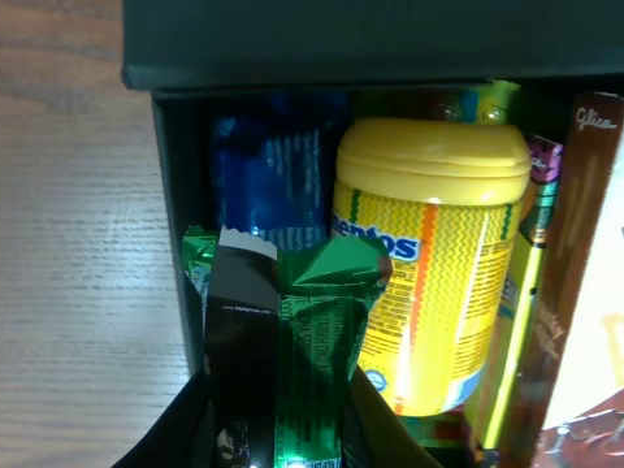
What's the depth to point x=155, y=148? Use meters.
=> 0.168
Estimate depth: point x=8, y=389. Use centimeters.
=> 20.3
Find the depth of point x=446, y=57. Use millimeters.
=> 92
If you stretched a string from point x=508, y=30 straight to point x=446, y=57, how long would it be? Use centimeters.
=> 1.5
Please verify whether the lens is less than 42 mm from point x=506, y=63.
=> no
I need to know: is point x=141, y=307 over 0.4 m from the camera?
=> no
